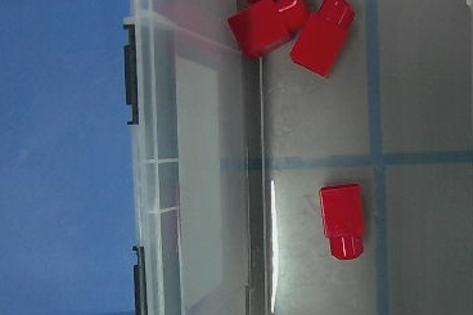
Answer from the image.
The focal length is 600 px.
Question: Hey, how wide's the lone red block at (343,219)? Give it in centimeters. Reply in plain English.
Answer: The lone red block at (343,219) is roughly 3.1 cm across.

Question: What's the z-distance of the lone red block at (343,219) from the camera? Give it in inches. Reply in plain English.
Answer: From where the picture was taken, the lone red block at (343,219) is about 17.8 in away.

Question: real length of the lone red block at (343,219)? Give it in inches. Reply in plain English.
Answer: The real-world length of the lone red block at (343,219) comes to approximately 2.3 in.

